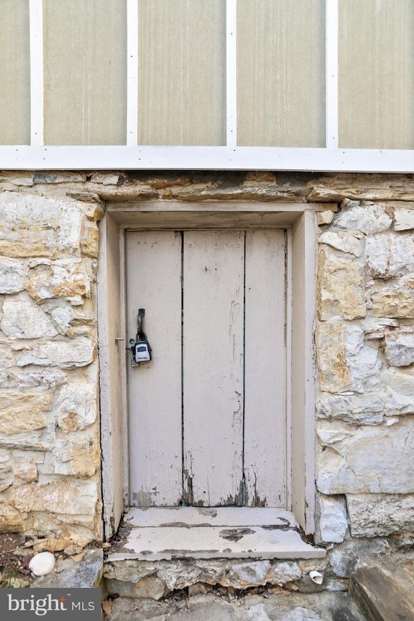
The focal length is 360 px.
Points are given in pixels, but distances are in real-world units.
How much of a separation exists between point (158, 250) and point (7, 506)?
1368 millimetres

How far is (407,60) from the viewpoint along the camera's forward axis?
1.63 metres

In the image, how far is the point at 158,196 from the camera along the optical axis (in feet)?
5.37

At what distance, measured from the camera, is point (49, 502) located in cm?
159

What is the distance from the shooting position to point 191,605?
5.19 feet

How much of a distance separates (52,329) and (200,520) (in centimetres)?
121

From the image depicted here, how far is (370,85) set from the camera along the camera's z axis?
5.33 feet

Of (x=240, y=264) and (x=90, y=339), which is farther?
(x=240, y=264)

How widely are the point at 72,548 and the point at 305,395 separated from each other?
125cm

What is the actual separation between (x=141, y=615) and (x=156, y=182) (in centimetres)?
188

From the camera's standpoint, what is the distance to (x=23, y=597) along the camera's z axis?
1470 mm

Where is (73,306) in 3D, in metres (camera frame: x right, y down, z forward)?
(-0.58, -0.02, 1.57)

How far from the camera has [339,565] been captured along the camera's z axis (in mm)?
1630

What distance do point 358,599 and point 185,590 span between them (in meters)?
0.75

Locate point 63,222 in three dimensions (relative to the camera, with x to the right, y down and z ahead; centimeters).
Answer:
(-62, -38, 157)

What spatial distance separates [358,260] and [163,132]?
3.41 feet

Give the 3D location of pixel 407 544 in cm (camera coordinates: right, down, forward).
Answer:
(92, 107, 165)

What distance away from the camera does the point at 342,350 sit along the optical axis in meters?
1.62

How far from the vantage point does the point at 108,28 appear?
5.17 feet

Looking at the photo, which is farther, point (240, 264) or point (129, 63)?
point (240, 264)
